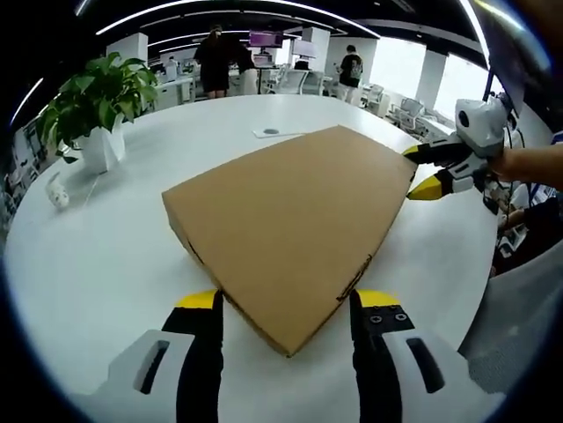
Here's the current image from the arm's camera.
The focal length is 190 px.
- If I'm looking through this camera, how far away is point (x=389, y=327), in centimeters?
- 6.3 cm
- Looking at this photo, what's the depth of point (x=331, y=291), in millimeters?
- 92 mm
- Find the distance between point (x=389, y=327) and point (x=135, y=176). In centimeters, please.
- 45.4 cm
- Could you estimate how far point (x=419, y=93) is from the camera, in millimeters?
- 3250 mm
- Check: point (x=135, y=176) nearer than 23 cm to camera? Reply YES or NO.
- NO
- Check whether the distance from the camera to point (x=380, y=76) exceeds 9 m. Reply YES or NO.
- NO
